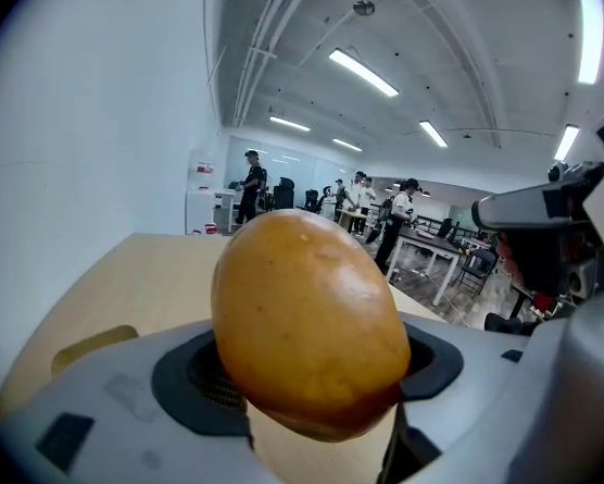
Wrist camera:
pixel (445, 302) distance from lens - 1.68 metres
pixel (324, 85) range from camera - 2.76 metres
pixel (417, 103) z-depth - 2.35 metres
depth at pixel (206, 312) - 0.30 metres
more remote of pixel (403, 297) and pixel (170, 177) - pixel (170, 177)
